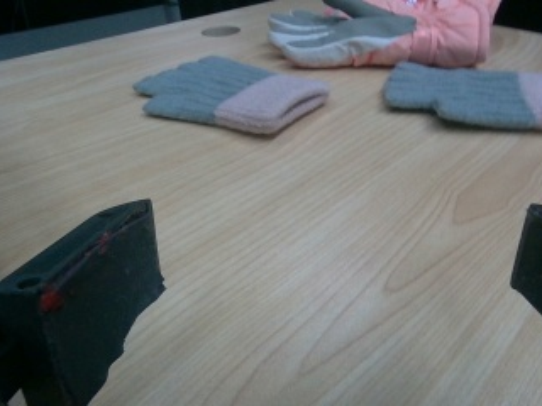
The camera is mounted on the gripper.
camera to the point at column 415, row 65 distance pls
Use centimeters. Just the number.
30.9

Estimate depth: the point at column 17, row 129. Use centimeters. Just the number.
29.0

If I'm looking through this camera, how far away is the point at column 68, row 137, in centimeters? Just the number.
27.4

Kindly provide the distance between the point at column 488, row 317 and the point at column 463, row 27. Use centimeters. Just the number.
27.8

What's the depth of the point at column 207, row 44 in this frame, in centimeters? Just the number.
43.1

